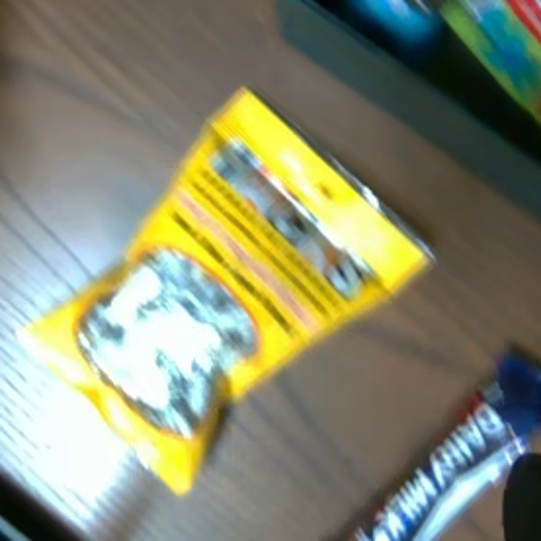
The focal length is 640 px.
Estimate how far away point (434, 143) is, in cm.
28.2
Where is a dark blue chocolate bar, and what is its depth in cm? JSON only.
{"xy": [438, 489], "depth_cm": 28.5}
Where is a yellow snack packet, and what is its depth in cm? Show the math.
Pixel: (221, 288)
Opposite edges: (101, 413), (343, 167)
Span in the image = √((343 - 101)² + (413 - 167)²) = 345 px
Real span ≈ 16.4 cm
Depth = focal length · real span / span in the image = 640 · 16.4 / 345 = 30.4 cm
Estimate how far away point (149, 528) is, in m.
0.340
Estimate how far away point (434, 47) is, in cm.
25.6
